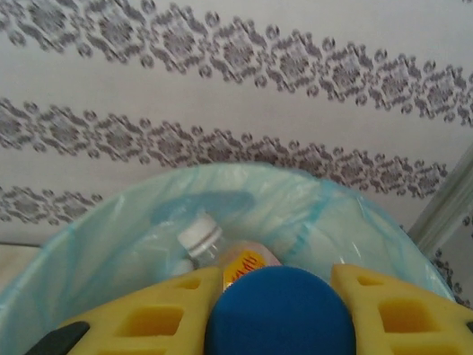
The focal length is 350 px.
Compute the real length of the white cap seen at 203,232. 3.1 centimeters
What distance is the white cap seen at 203,232 from the camera at? 26.5 centimeters
